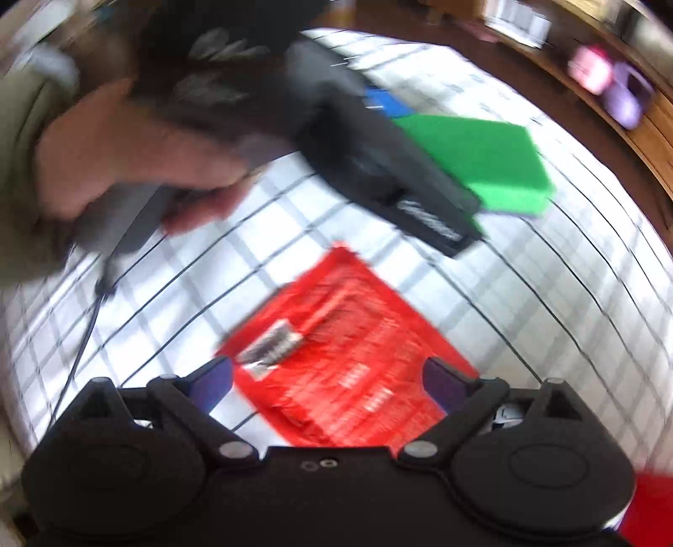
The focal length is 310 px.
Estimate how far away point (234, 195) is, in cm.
15.4
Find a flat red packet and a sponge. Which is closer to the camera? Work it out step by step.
Flat red packet: at (336, 358), depth ≈ 19.2 cm
Sponge: at (483, 160), depth ≈ 16.5 cm
Depths: 16.5 < 19.2
Closer: sponge
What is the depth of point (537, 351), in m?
0.187
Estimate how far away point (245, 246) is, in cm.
21.9
